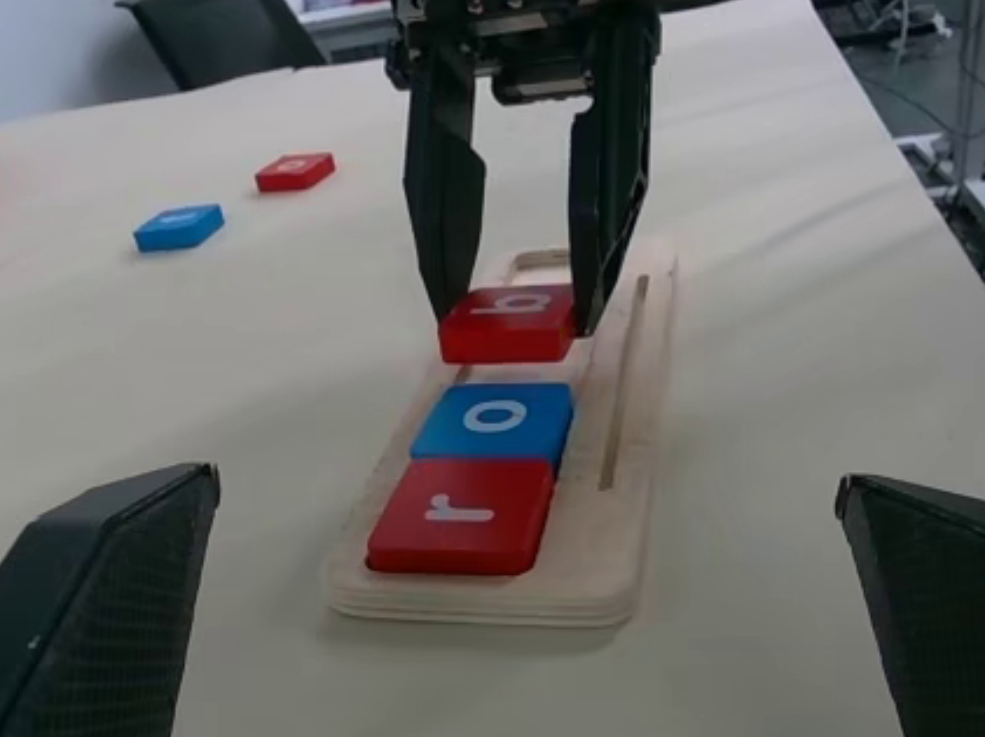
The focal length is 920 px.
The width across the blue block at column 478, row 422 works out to 3 cm.
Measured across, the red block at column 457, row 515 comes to 3 cm.
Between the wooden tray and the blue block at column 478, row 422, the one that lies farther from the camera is the blue block.
